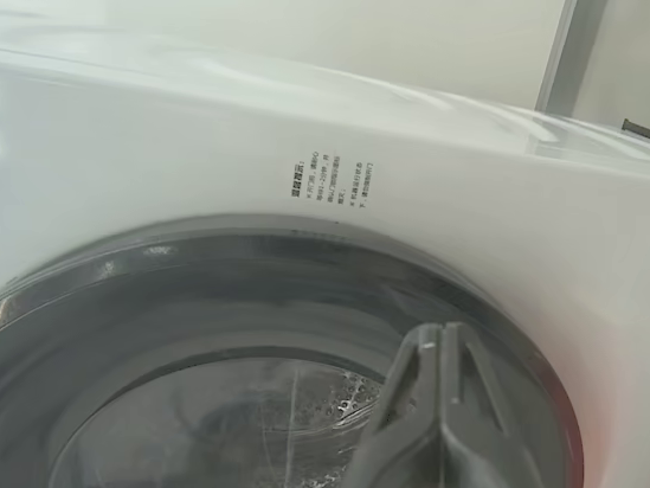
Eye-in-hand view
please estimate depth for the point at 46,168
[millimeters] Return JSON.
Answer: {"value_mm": 383}
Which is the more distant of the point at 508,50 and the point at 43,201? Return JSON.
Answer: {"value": "point at 508,50"}
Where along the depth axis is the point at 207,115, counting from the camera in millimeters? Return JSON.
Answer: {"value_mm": 376}
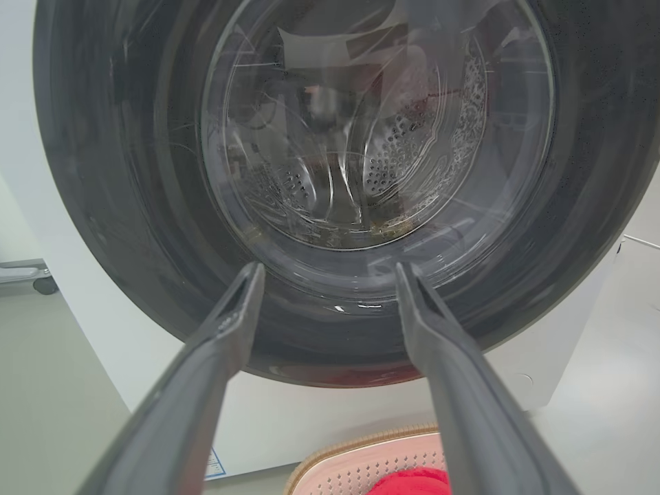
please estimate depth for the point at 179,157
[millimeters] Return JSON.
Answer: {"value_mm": 259}
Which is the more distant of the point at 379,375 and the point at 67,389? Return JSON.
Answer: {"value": "point at 67,389"}
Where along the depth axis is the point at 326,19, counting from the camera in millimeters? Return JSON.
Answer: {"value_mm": 244}
